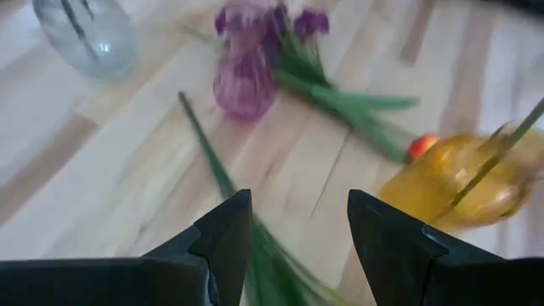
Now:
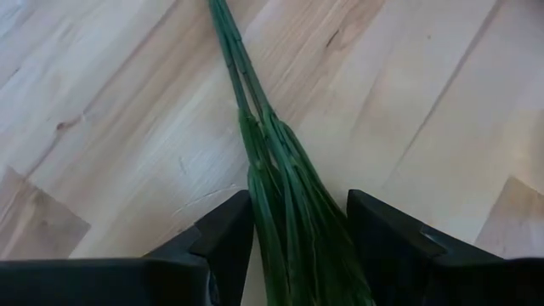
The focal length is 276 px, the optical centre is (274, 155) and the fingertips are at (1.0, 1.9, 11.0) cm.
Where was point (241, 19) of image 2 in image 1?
[227, 167]
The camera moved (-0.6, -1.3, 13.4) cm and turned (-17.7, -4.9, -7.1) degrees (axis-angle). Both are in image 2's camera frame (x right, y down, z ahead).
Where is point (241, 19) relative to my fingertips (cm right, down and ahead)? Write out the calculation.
Same point in image 1: (227, 167)
Lens distortion: small
With the camera's turn undone = (227, 167) rotated by (17.7, 4.9, 7.1) degrees = (254, 76)
Shift in y = 76 - 19 = 57 px
Pixels from centre = 76 - 155 = -79 px
Depth = (focal length * move down - pixels from centre * move ahead) / shift = (276 * (-1.3) - (-79) * 13.4) / 57 = (-358.8 - (-1058.6)) / 57 = 699.8 / 57 = 12.3 cm
Right of the camera = (x - centre x) * depth / focal length = (241 - 274) * 12.3 / 276 = -1.5 cm
Down from the camera = (y - centre y) * depth / focal length = (19 - 155) * 12.3 / 276 = -6.1 cm
Offset = (right, down, depth) - fingertips = (-1.5, -6.1, 12.3) - (1.0, 1.9, 11.0) = (-2.5, -8.0, 1.3) cm
If I closed now, would that point be between the fingertips? no
